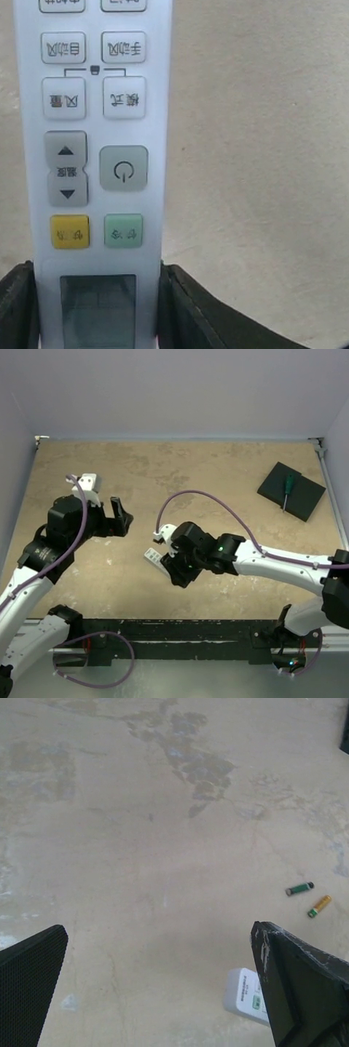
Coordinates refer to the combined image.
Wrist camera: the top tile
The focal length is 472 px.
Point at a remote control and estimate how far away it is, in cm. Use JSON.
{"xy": [94, 94], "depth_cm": 10.8}
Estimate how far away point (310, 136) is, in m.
0.210
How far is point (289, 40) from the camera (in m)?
0.203
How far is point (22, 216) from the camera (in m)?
0.242
